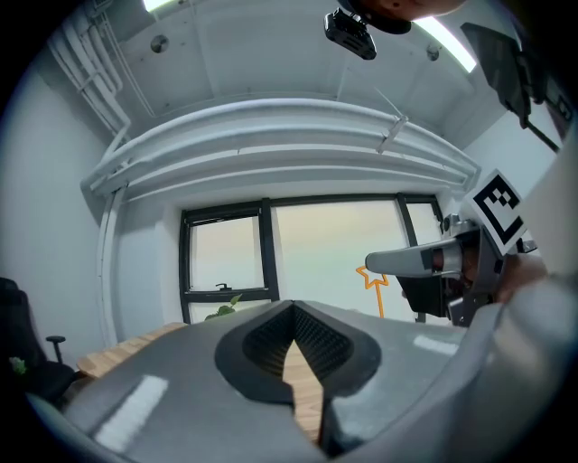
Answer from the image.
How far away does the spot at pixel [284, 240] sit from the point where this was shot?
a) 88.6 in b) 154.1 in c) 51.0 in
c) 51.0 in
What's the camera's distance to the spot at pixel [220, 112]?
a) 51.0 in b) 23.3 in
b) 23.3 in
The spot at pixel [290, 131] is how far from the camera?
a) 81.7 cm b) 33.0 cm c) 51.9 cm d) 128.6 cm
a) 81.7 cm
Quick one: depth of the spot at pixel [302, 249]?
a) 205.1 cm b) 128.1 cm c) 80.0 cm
b) 128.1 cm
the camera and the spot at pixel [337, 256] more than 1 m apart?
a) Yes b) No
a) Yes
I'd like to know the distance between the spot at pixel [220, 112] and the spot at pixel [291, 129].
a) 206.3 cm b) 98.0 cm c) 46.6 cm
c) 46.6 cm
